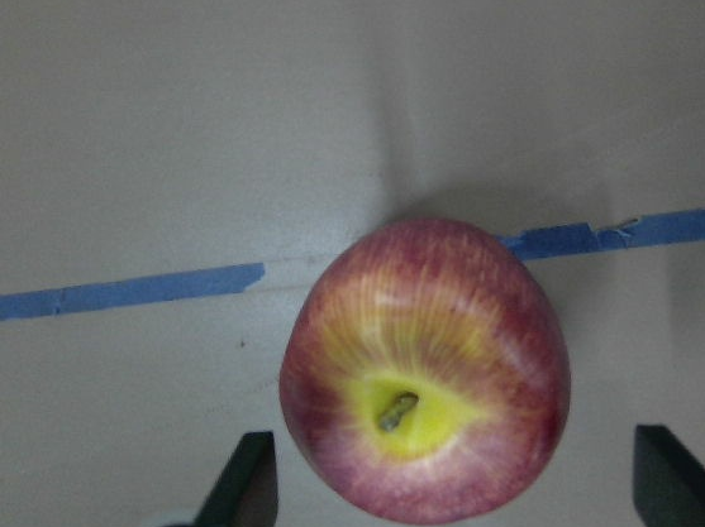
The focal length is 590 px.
<question>How far is the red apple from where the picture was taken?</question>
<answer>The camera is separated from the red apple by 131 mm.</answer>
<question>Which way is the red apple from the fingertips, left or right, and how far?</question>
<answer>The lateral offset of the red apple from the gripper fingertips is 8 mm left.</answer>
<question>How big a vertical shift, in the end effector's frame, aims the gripper at the red apple?</question>
<answer>To bring the jaws onto the red apple vertically in the wrist view, the gripper should travel 28 mm up.</answer>
